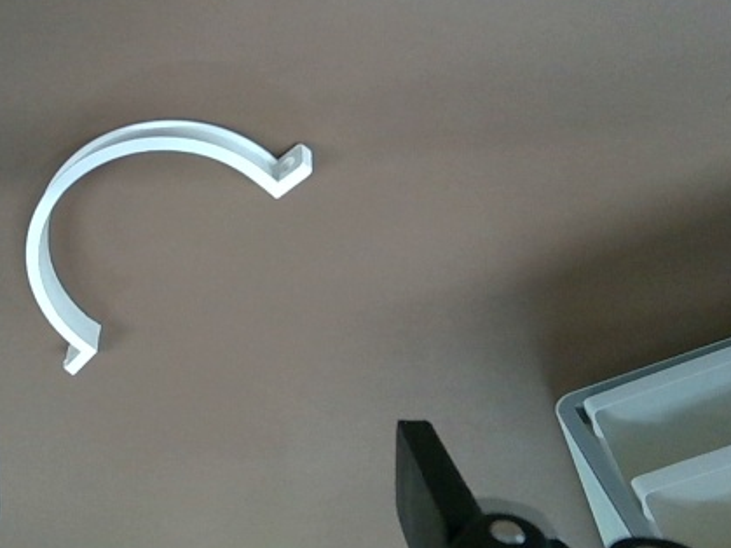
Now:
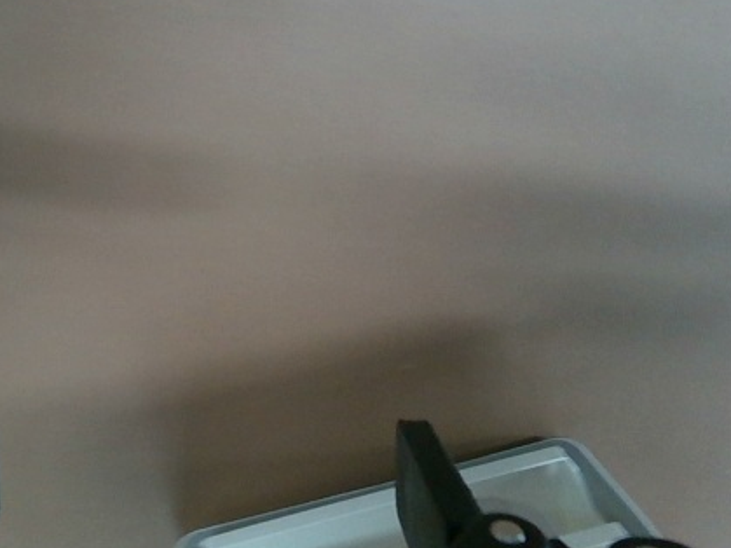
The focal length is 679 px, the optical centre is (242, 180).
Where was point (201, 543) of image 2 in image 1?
[583, 403]
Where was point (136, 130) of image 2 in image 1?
[510, 19]
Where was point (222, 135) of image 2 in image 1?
[595, 7]
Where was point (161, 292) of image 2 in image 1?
[534, 175]
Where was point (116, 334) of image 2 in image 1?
[491, 221]
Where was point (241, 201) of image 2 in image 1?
[613, 71]
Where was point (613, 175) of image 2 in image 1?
out of view
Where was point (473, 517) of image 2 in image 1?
on the gripper
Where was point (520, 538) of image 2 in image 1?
on the gripper
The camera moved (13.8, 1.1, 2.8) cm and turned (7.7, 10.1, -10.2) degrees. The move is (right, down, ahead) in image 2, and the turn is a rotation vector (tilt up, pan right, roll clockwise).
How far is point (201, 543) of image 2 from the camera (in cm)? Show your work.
In image 1: (583, 403)
Lens distortion: small
Without the rotation = (583, 403) rotated by (-7.7, -10.1, 10.2) degrees = (408, 538)
Parallax in x = 408 - 201 = 207 px
Pixels from centre = 408 - 242 = 166 px
Depth = (focal length * move right - pixels from centre * move ahead) / parallax = (679 * 13.8 - 166 * 2.8) / 207 = (9370.2 - 464.8) / 207 = 8905.4 / 207 = 43.0 cm
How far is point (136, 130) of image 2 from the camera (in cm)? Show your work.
In image 1: (510, 19)
Lens distortion: small
Without the rotation = (510, 19) rotated by (-7.7, -10.1, 10.2) degrees = (391, 155)
Parallax in x = 391 - 136 = 255 px
Pixels from centre = 391 - 242 = 149 px
Depth = (focal length * move right - pixels from centre * move ahead) / parallax = (679 * 13.8 - 149 * 2.8) / 255 = (9370.2 - 417.2) / 255 = 8953 / 255 = 35.1 cm
